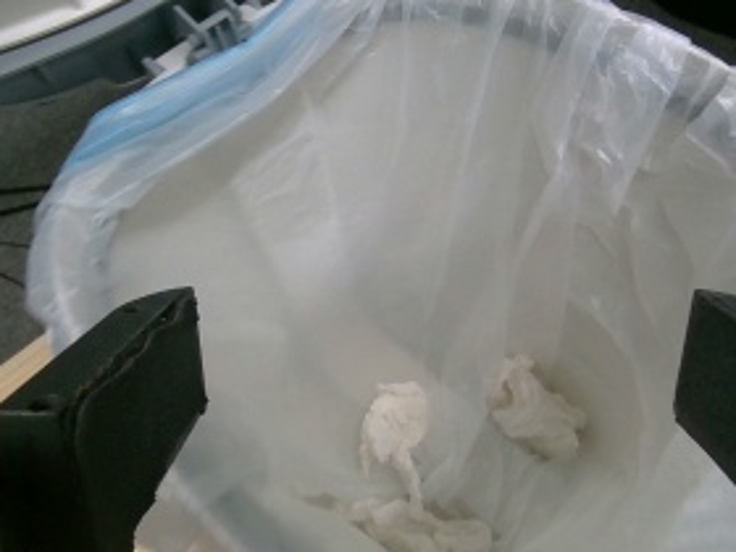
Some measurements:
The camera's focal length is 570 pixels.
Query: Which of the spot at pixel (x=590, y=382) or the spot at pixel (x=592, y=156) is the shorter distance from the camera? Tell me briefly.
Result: Going with the spot at pixel (x=592, y=156).
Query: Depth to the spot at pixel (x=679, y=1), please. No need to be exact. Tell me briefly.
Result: It's 129 cm away.
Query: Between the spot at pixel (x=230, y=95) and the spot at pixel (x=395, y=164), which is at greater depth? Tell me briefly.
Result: The more distant is the spot at pixel (x=395, y=164).
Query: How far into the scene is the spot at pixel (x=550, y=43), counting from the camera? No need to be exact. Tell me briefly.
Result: Maybe 20 cm.
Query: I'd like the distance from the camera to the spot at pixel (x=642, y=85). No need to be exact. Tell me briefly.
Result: Around 18 cm.
